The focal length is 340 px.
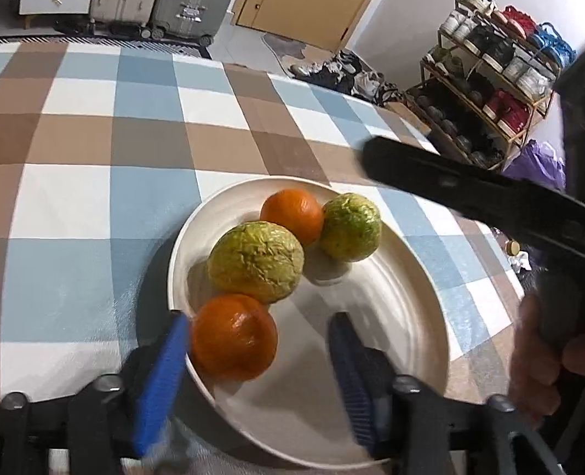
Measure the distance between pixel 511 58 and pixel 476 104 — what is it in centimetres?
31.0

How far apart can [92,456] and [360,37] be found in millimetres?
2823

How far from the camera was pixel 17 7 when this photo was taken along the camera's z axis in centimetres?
99.9

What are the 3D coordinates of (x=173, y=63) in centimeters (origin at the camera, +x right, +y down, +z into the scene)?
(-13.5, -20.4, 34.0)

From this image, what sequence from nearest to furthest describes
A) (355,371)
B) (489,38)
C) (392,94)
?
1. (355,371)
2. (489,38)
3. (392,94)

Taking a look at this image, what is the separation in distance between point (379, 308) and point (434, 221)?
0.183 meters

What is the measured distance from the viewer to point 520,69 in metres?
1.134

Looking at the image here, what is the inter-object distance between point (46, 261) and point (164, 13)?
5.114 ft

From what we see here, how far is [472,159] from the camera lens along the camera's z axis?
1.430 metres

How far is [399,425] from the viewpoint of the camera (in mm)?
71

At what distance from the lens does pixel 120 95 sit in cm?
26.4

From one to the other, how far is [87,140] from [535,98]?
1.648 metres

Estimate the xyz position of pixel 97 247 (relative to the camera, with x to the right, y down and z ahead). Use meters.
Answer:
(-0.113, 0.006, 0.174)

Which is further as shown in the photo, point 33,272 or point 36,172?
point 36,172

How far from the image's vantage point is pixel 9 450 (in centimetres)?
4.2

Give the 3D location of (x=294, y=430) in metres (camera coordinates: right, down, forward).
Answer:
(0.003, 0.103, 0.159)

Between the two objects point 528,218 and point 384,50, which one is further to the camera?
point 384,50

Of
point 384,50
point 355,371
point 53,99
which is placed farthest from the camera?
point 384,50

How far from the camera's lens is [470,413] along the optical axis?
0.073 meters

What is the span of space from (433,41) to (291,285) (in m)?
2.237

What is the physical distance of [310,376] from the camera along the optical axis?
0.186m

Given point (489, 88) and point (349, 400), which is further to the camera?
point (489, 88)

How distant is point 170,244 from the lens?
200 mm
